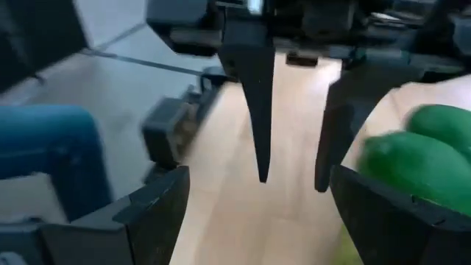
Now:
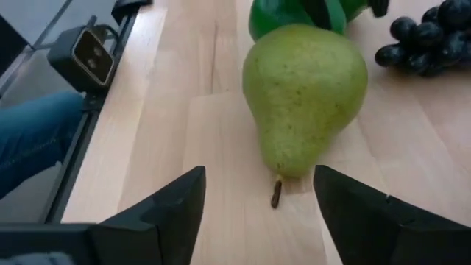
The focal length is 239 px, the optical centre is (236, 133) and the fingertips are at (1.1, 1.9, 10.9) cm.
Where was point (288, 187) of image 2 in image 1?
out of view
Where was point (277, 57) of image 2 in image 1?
out of view
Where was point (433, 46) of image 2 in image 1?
out of view
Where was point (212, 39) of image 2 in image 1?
[300, 151]
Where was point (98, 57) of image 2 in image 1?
[186, 132]
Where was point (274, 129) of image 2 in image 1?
out of view
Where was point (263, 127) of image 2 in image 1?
out of view
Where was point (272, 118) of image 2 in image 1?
out of view
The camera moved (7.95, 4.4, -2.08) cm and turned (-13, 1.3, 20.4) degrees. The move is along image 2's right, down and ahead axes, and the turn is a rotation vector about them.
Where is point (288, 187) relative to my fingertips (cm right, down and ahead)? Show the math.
In image 1: out of view, so can't triangulate
Depth by eye ~ 16.2 cm
Right of the camera = (x - centre x) * depth / focal length = (288 - 236) * 16.2 / 239 = 3.5 cm
Down from the camera = (y - centre y) * depth / focal length = (187 - 133) * 16.2 / 239 = 3.7 cm
From the fingertips = (right, down, depth) - fingertips = (3.5, 3.7, 16.2) - (1.1, 1.9, 10.9) = (2.4, 1.8, 5.3) cm
Would the fingertips close on that exact spot? no
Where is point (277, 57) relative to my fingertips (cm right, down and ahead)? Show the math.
In image 1: out of view, so can't triangulate
Depth by eye ~ 13.7 cm
Right of the camera = (x - centre x) * depth / focal length = (277 - 236) * 13.7 / 239 = 2.4 cm
Down from the camera = (y - centre y) * depth / focal length = (57 - 133) * 13.7 / 239 = -4.4 cm
From the fingertips = (right, down, depth) - fingertips = (2.4, -4.4, 13.7) - (1.1, 1.9, 10.9) = (1.3, -6.3, 2.8) cm
Would the fingertips close on that exact spot? no
